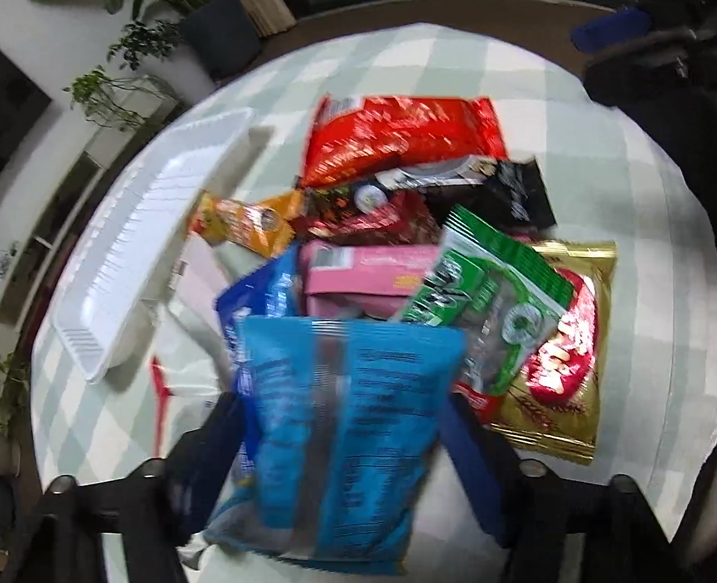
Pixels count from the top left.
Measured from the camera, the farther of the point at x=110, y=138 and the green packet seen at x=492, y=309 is the point at x=110, y=138.
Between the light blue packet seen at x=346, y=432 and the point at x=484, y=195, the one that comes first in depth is the light blue packet seen at x=346, y=432.
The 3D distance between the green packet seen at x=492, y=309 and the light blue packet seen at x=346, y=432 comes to 5.9 cm.
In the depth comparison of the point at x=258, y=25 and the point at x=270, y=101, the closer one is the point at x=270, y=101.
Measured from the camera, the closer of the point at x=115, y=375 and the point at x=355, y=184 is the point at x=355, y=184.
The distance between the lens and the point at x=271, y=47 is 198.6 cm.
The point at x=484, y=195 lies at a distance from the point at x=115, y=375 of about 26.5 cm.
